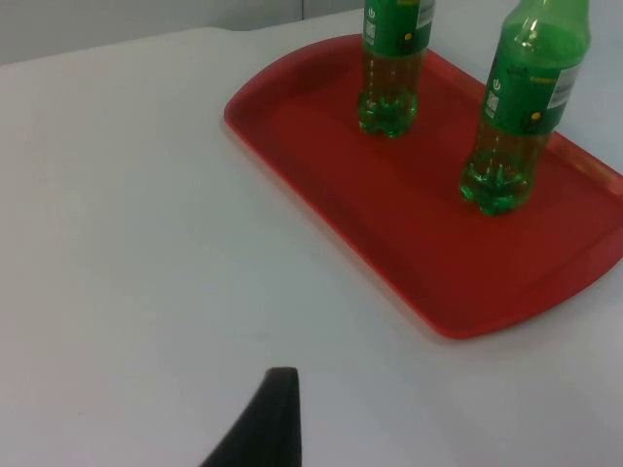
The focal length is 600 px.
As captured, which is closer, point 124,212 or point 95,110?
point 124,212

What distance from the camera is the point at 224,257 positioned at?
50.3cm

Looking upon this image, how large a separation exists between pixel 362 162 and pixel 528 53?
0.647ft

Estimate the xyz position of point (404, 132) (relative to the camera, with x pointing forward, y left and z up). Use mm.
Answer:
(608, -91, 113)

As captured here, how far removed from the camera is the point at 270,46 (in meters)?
0.719

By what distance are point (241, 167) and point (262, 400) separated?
0.491m

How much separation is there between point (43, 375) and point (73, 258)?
0.354 ft

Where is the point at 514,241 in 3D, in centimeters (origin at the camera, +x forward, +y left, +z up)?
(51.9, -17.2, 0.2)

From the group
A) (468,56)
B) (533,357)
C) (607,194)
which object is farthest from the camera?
(468,56)

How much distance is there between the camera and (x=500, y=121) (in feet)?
1.550

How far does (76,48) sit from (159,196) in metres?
0.275

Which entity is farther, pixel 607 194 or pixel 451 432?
pixel 607 194

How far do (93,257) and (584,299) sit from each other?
1.318 ft

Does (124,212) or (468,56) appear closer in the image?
(124,212)

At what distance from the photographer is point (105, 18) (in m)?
0.692

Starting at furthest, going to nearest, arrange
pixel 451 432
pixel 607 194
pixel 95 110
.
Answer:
pixel 95 110 > pixel 607 194 > pixel 451 432

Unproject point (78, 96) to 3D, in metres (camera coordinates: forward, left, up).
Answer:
(0.645, 0.254, 0.158)

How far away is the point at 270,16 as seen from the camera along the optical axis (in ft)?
2.528

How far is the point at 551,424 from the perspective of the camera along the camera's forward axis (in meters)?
0.413

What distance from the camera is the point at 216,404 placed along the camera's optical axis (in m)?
0.417

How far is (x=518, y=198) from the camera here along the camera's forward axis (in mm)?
532

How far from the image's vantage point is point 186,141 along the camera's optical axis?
1.971 ft

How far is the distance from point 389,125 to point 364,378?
273 mm
